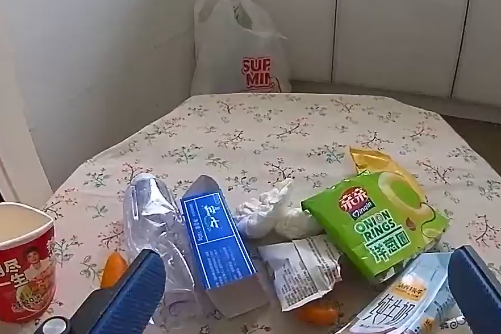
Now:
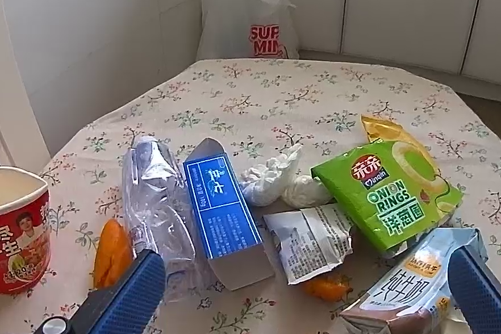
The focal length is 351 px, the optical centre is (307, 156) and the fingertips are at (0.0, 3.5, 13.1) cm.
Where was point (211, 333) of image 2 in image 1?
out of view
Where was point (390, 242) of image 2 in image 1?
[377, 269]
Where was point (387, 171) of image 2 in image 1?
[373, 202]
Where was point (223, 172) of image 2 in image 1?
[218, 208]
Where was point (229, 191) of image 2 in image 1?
[224, 226]
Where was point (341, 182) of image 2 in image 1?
[330, 214]
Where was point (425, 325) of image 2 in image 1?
out of view
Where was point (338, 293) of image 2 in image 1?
[330, 318]
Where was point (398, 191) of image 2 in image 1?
[384, 220]
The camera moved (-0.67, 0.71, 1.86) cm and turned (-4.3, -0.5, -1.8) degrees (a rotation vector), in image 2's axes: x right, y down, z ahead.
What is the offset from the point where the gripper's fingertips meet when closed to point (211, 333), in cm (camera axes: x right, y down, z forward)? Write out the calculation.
Same point in image 1: out of view, so can't triangulate
Depth ≈ 23.0 cm
Right of the camera ≈ -7.2 cm
Down from the camera ≈ 13.2 cm
Offset = (right, down, depth) − fingertips = (-7.2, 13.2, 23.0) − (0.0, 3.5, 13.1) = (-7.2, 9.7, 9.9) cm
Would closing now pinch that exact spot? no
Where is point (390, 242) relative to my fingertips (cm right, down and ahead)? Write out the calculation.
Same point in image 1: (377, 269)
Lens distortion: small
Corrected for the turn = (377, 269) rotated by (4.3, 0.5, 1.8) degrees = (376, 243)
Shift in x = 376 − 390 = -14 px
Pixels from centre = 376 − 307 = 69 px
Depth = (focal length × move right − pixels from centre × move ahead) ÷ shift = (351 × (-0.67) − 69 × 1.86) ÷ (-14) = (-235.17 − 128.34) ÷ (-14) = -363.51 ÷ (-14) = 26.0 cm
Right of the camera ≈ 6.4 cm
Down from the camera ≈ 6.7 cm
Offset = (right, down, depth) − fingertips = (6.4, 6.7, 26.0) − (0.0, 3.5, 13.1) = (6.4, 3.2, 12.9) cm
Would closing now pinch that exact spot? no
